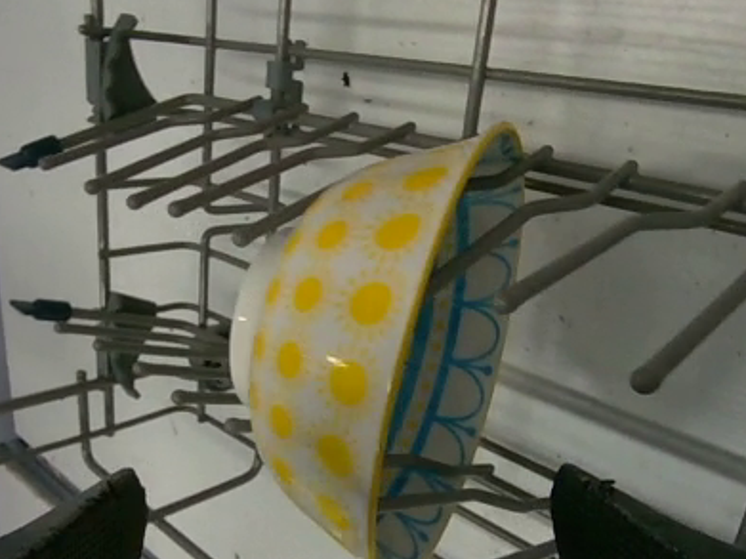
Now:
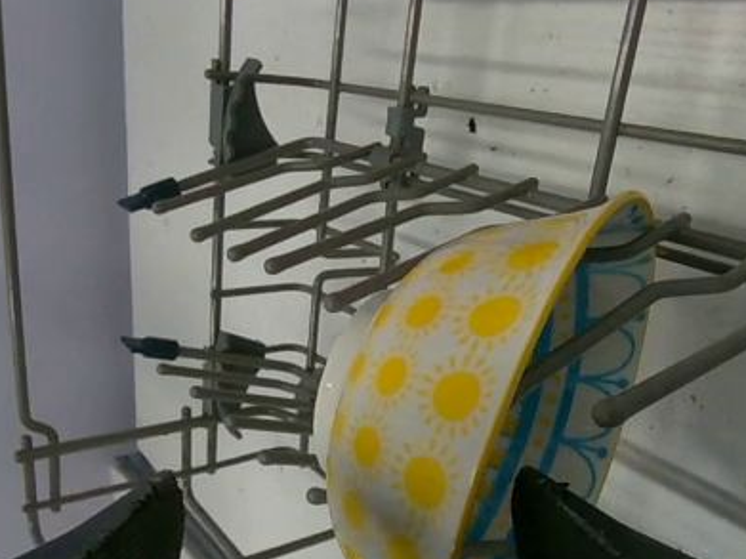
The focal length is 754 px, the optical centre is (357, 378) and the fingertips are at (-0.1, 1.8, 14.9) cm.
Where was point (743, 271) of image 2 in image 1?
[598, 192]
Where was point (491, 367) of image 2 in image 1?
[400, 274]
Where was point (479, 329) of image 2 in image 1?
[385, 243]
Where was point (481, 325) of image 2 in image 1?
[387, 240]
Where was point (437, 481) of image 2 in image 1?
[360, 380]
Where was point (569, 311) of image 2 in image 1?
[451, 241]
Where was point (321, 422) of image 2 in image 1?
[238, 351]
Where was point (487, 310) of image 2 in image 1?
[390, 226]
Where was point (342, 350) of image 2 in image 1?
[254, 280]
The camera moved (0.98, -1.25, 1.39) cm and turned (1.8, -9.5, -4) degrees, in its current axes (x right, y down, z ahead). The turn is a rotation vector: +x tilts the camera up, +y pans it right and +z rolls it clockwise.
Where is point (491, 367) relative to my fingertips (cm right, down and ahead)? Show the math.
In image 1: (400, 274)
Lens distortion: small
Corrected for the turn = (400, 274) rotated by (-1.8, 9.5, 4) degrees = (534, 304)
Parallax in y = 304 - 367 = -63 px
Pixels from centre = 304 - 378 = -74 px
Depth = (focal length × move down - pixels from centre × move ahead) / parallax = (754 × (-1.25) - (-74) × 1.39) / (-63) = (-942.5 - (-102.86)) / (-63) = -839.64 / (-63) = 13.3 cm
Right of the camera = (x - centre x) × depth / focal length = (491 - 357) × 13.3 / 754 = 2.4 cm
Down from the camera = (y - centre y) × depth / focal length = (367 - 378) × 13.3 / 754 = -0.2 cm
Offset = (right, down, depth) - fingertips = (2.4, -0.2, 13.3) - (-0.1, 1.8, 14.9) = (2.5, -2.0, -1.6) cm
Is that point where the fingertips would close? no
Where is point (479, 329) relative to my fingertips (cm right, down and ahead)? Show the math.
In image 1: (385, 243)
Lens distortion: small
Corrected for the turn = (385, 243) rotated by (-1.8, 9.5, 4) degrees = (520, 271)
Parallax in y = 271 - 329 = -58 px
Pixels from centre = 271 - 378 = -107 px
Depth = (focal length × move down - pixels from centre × move ahead) / parallax = (754 × (-1.25) - (-107) × 1.39) / (-58) = (-942.5 - (-148.73)) / (-58) = -793.77 / (-58) = 13.7 cm
Right of the camera = (x - centre x) × depth / focal length = (479 - 357) × 13.7 / 754 = 2.2 cm
Down from the camera = (y - centre y) × depth / focal length = (329 - 378) × 13.7 / 754 = -0.9 cm
Offset = (right, down, depth) - fingertips = (2.2, -0.9, 13.7) - (-0.1, 1.8, 14.9) = (2.3, -2.7, -1.2) cm
Is that point where the fingertips would close? no
